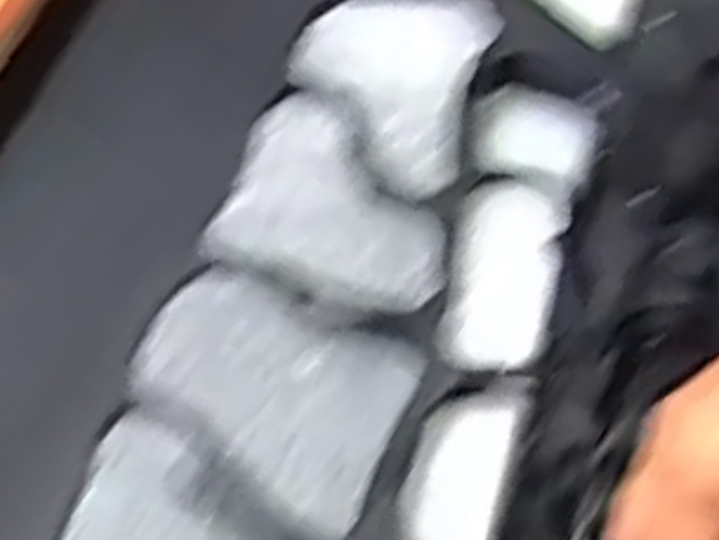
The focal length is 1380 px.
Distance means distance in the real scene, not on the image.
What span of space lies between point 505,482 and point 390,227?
0.448 feet

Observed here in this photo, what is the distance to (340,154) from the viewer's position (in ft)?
2.222

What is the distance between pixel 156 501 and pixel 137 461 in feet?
0.069

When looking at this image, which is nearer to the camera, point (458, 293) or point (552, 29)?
point (458, 293)

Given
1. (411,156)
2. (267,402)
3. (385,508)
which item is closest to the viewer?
(385,508)

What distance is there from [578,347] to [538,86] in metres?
0.138

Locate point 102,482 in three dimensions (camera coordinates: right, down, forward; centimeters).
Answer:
(-10.7, 8.8, 59.0)

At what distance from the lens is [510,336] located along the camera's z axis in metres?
0.609

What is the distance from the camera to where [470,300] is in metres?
0.621

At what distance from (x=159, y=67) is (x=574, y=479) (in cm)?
29.9

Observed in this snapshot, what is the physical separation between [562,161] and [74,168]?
23.4cm

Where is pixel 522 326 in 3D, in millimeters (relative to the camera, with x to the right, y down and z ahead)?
(72, 25, 611)

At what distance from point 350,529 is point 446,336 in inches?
4.27

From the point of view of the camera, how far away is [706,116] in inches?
24.16

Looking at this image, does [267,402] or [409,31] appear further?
[409,31]

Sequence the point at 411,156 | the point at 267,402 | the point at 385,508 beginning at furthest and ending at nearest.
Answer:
the point at 411,156
the point at 267,402
the point at 385,508

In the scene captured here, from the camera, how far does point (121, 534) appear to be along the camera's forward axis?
0.577 metres

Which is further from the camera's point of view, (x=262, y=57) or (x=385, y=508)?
(x=262, y=57)

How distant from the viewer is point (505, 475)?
562 millimetres

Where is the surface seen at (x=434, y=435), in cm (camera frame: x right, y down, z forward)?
(3.1, 6.7, 56.6)

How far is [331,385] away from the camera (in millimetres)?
596

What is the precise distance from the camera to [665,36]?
0.761 m

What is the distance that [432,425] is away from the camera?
566 mm
